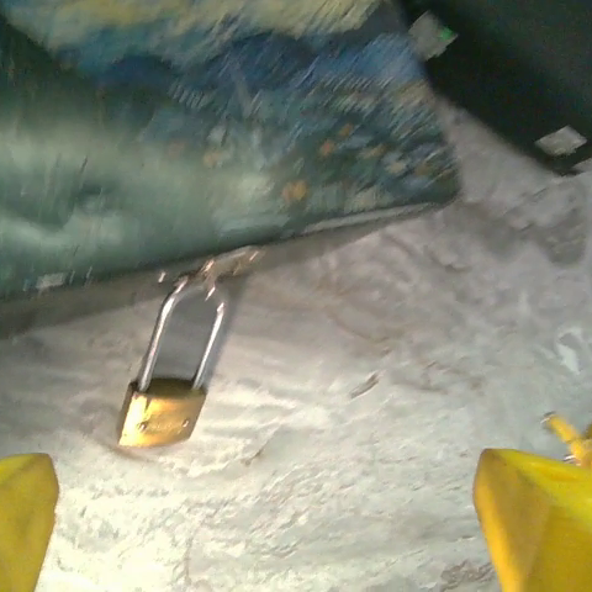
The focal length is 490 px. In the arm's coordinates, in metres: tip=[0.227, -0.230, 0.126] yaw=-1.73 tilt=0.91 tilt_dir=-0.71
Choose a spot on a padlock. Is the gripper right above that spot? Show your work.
Padlock: pixel (160, 410)
Where the gripper would land: (96, 461)
Error right in the picture ≈ 0.015 m
Error up in the picture ≈ 0.019 m
Picture right, in the arm's axes = (cos(yaw), sin(yaw)) = (cos(-1.73), sin(-1.73)) = (-0.159, -0.987)
Picture up, in the arm's axes = (-sin(yaw), cos(yaw)) = (0.987, -0.159)
Move = error right * picture right + error up * picture up = 0.015 * (-0.159, -0.987) + 0.019 * (0.987, -0.159) = (0.016, -0.018) m
Goal = tip + move = (0.227, -0.230) + (0.016, -0.018) = (0.243, -0.248) m
Length of the move = sqrt(0.016^2 + (-0.018)^2) = 0.024 m
Lined up (within 0.02 m)? 0.024 >= 0.02, so no
